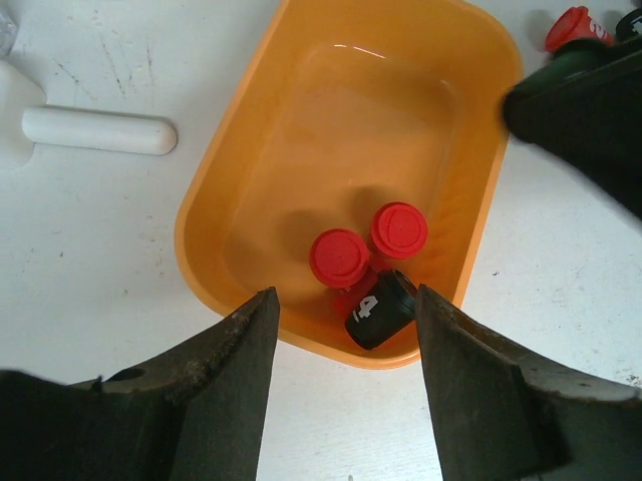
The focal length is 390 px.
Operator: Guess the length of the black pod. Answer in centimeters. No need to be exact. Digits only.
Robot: 5
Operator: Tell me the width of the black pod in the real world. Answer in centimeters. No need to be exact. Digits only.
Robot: 3
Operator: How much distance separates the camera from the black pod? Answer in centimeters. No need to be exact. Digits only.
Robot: 22
